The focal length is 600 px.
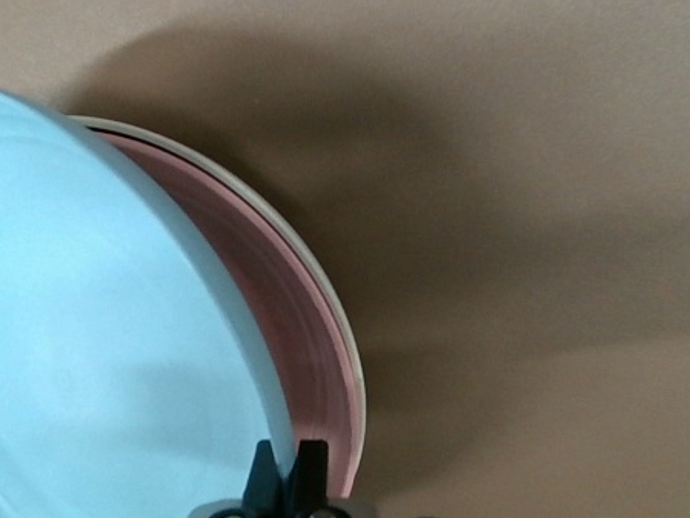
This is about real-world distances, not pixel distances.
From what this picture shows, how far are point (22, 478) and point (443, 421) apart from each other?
0.16 m

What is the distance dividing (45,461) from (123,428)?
44 mm

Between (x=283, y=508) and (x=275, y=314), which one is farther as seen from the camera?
(x=275, y=314)

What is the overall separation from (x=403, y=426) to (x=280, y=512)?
4.15 inches

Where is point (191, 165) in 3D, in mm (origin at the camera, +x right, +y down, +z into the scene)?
(-48, -29, 183)

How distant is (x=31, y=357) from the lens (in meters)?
0.20

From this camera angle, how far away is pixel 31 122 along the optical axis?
0.16 m

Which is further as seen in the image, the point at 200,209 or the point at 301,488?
the point at 200,209

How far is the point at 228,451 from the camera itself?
18.1 cm

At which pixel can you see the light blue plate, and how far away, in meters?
(39, 328), 0.198 meters

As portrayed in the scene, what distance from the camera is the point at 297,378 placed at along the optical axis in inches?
8.06

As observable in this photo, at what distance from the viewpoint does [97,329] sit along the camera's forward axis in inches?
7.50

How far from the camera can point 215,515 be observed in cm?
12.0

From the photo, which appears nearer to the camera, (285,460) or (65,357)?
(285,460)

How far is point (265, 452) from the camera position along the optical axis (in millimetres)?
149

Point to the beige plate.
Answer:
(355, 374)

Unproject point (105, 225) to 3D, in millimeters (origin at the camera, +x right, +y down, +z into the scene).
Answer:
(-70, -10, 171)

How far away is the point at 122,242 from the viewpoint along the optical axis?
6.75 inches

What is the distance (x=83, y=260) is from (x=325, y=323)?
0.254 feet

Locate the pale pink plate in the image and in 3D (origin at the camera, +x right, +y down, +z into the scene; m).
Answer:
(285, 314), at (-0.020, 0.018, 0.197)
